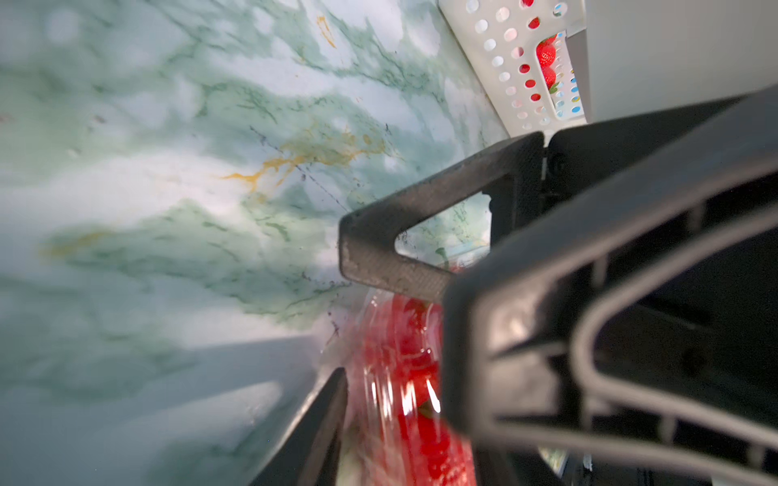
Query: am i left of the red strawberry at x=547, y=53
Answer in JSON.
Result: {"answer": true}
Query: need to line up on the white perforated basket at x=498, y=37, how much each way
Give it in centimeters. Answer in JSON. Count right and down as positive.
Result: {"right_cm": 7.1, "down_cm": -11.5}
Query: fingertips to the white perforated basket at x=498, y=37, forward component along the tool axis only? Give it in centimeters. Answer in JSON.
Result: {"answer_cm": 17.7}
Query: Quick one: depth of the red strawberry at x=547, y=53? Give it in centimeters. Answer in JSON.
Result: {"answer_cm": 20.5}
